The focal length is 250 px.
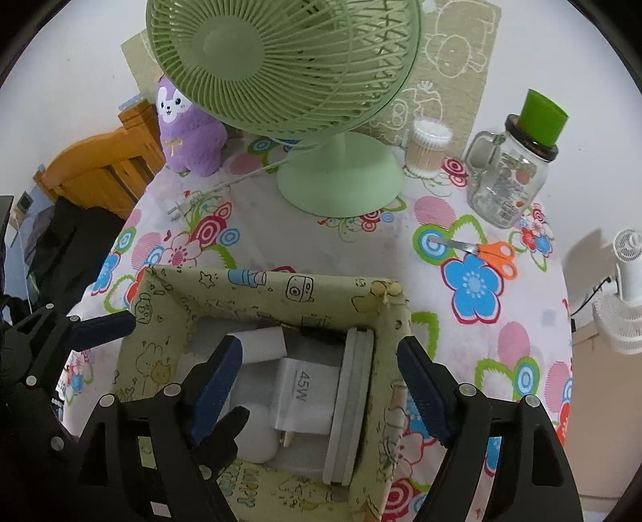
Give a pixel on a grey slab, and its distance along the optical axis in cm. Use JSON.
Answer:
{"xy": [349, 402], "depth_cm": 15.5}

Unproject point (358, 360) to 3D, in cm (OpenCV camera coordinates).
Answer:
(2.8, 6.1, 16.7)

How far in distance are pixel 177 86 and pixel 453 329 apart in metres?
0.35

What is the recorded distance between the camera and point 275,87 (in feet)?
0.40

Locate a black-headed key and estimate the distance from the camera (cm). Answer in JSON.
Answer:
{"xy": [317, 332], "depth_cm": 20.5}

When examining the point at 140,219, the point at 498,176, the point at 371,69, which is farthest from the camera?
the point at 140,219

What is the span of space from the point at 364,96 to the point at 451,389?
17.1 cm

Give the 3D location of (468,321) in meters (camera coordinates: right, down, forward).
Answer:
(0.153, 0.047, 0.218)

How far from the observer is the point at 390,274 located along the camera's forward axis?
0.25m

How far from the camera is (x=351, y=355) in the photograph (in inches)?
6.66

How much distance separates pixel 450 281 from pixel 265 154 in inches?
12.87

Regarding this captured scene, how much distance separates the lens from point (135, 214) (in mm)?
335

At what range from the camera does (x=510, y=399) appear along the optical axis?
17.4 centimetres

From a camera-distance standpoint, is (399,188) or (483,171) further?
(399,188)

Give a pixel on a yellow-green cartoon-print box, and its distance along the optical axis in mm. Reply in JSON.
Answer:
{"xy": [257, 285], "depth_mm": 150}

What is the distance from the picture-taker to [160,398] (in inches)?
2.55

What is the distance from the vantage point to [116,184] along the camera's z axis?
52.3cm

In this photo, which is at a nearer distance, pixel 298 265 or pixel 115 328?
pixel 115 328

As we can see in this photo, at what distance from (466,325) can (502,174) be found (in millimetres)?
175

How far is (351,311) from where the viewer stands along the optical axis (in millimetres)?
160
